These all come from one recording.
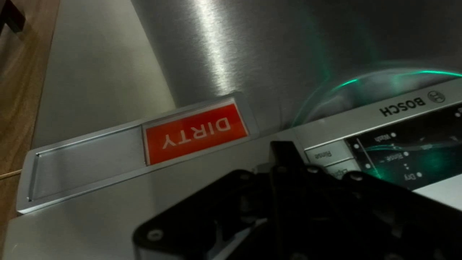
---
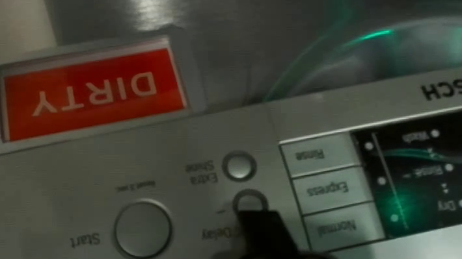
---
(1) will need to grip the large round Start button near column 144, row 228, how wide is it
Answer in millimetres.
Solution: 22
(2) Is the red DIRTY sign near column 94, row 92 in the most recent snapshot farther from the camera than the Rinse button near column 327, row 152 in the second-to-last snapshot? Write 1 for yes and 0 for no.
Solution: 1
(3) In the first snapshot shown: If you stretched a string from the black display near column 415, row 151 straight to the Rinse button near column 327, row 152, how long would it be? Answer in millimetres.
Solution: 59
